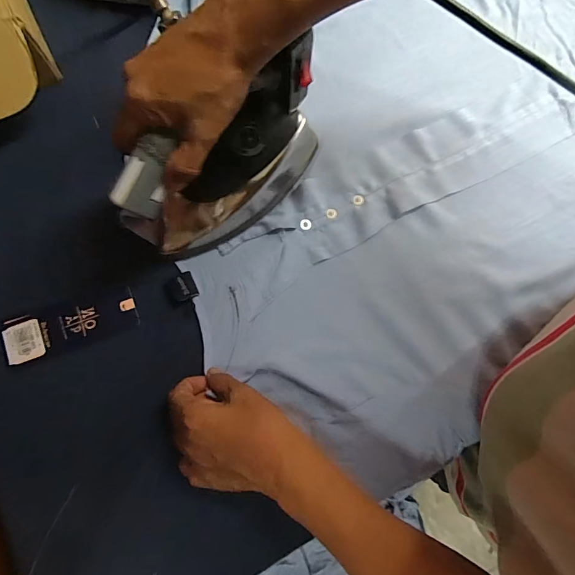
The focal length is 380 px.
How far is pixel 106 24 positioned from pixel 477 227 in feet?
1.494

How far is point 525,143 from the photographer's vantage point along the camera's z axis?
1.287 feet

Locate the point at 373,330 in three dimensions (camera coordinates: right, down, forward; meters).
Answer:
(0.080, 0.040, 0.354)

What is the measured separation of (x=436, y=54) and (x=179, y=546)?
1.780ft

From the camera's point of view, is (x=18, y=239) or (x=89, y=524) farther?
(x=18, y=239)

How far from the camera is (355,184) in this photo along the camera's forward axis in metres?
0.384

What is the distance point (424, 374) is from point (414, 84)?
12.04 inches

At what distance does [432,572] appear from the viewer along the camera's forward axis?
230 mm

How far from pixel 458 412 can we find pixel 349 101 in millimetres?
327

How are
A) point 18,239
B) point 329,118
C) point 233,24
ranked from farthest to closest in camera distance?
point 329,118
point 18,239
point 233,24

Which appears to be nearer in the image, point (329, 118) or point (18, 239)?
point (18, 239)

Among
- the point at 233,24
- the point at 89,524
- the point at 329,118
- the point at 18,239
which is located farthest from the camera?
the point at 329,118

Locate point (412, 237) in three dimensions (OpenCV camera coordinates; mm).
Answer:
(121, -48, 371)

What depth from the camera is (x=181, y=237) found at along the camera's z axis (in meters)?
0.373

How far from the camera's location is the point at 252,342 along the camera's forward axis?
0.349m

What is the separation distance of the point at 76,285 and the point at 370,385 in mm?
283

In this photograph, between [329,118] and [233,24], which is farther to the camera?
[329,118]

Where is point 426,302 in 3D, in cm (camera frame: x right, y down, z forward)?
(13.0, 1.4, 35.7)

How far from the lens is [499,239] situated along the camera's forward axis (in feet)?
1.218

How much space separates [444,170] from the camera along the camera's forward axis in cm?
38.7

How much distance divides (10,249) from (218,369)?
217 mm

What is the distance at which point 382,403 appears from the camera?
13.09 inches

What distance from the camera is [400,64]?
0.420m
